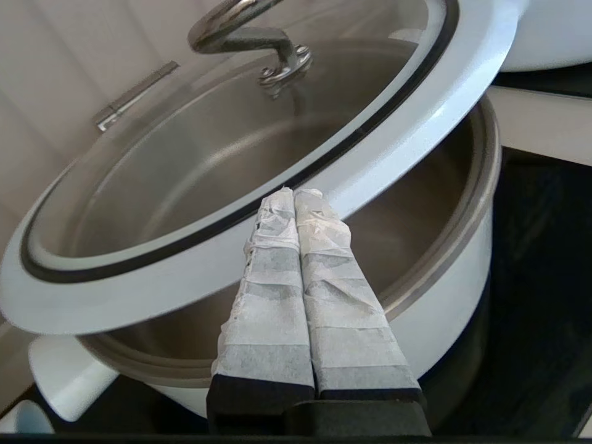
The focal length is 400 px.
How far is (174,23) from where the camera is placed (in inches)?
16.84

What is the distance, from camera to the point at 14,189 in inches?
15.37

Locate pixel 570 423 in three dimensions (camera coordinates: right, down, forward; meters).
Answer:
(0.156, 0.116, 0.241)

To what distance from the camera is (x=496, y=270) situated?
31.1cm

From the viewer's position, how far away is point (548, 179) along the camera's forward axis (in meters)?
0.353

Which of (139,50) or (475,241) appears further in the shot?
(139,50)

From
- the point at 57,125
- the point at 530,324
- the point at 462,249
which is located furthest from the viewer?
the point at 57,125

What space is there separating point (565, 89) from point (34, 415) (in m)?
0.538

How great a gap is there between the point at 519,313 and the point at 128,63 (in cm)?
42.6

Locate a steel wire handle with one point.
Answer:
(259,43)

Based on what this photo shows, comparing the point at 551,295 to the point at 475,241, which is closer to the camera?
the point at 475,241

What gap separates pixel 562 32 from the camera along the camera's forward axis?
387 millimetres

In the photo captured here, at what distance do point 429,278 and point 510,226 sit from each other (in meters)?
0.189

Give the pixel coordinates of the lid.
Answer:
(210, 161)

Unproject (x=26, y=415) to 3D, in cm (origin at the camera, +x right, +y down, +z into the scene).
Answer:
(-18.9, 13.6, 26.1)

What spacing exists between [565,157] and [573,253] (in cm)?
10.2

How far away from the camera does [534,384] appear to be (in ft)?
0.852

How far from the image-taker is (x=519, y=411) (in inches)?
9.92

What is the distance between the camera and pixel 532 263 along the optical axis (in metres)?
0.310
